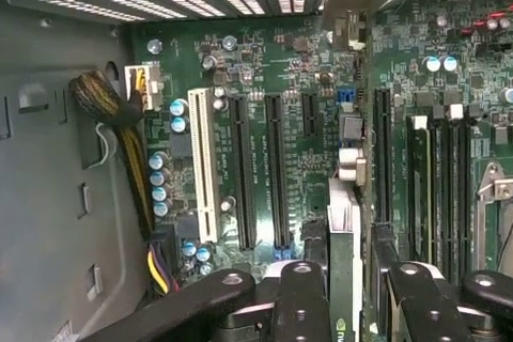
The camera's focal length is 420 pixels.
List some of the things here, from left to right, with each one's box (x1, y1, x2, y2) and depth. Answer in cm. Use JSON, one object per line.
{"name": "black yellow cable bundle", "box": [69, 71, 155, 242], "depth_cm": 16.9}
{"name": "white pci slot", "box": [188, 89, 219, 243], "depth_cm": 22.6}
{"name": "black pcie slot", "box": [229, 96, 256, 250], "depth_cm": 24.1}
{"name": "black pcie slot", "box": [265, 95, 291, 248], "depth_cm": 23.4}
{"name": "black pcie slot", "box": [301, 93, 321, 137], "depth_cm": 23.4}
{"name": "black pcie slot", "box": [374, 89, 392, 222], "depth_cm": 24.4}

